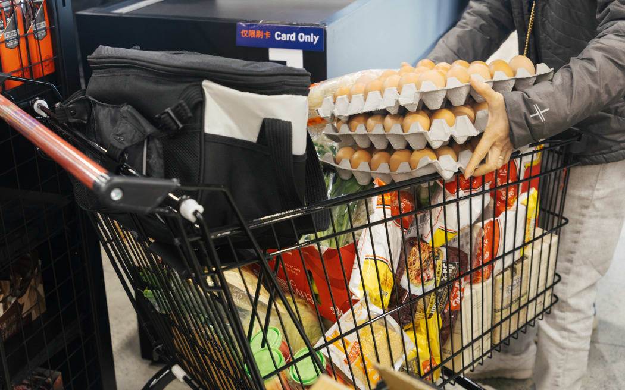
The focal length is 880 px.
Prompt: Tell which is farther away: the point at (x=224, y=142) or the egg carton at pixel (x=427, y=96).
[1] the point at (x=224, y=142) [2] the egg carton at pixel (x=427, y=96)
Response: 2

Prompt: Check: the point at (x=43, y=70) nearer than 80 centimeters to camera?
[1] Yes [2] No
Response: 2

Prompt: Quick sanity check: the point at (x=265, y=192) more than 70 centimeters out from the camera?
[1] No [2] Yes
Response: 2

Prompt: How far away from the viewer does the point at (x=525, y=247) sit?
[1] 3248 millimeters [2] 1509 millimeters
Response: 2

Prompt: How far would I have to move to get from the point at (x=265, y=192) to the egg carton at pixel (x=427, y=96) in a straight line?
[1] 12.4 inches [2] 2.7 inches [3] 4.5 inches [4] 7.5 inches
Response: 1

